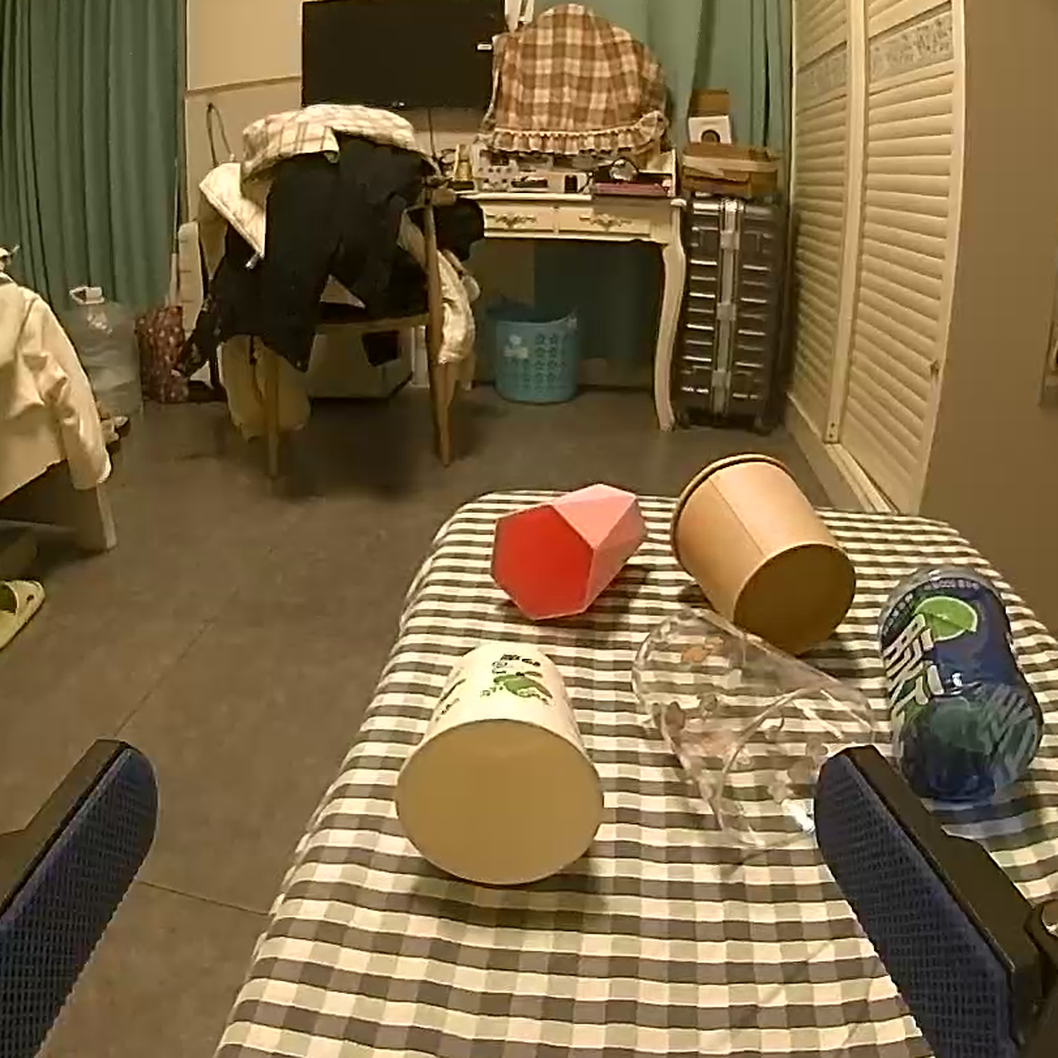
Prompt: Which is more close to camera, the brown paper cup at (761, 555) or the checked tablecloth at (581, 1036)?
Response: checked tablecloth

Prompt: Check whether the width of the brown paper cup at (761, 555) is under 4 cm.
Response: No

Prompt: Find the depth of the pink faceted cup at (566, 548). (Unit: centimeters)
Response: 42.4

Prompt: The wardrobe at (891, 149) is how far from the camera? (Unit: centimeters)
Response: 148.2

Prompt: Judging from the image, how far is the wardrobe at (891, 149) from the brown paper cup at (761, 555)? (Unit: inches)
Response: 62.3

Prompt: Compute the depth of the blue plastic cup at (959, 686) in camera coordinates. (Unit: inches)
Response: 11.0

